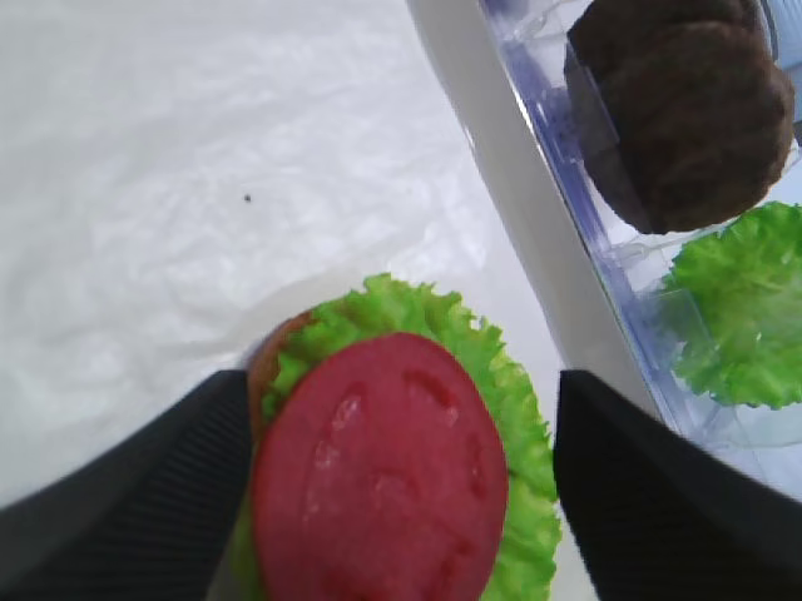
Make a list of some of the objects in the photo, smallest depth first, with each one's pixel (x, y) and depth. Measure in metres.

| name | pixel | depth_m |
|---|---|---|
| green lettuce leaf | [524, 565] | 0.194 |
| green lettuce leaf | [743, 281] | 0.292 |
| clear plastic container | [683, 357] | 0.311 |

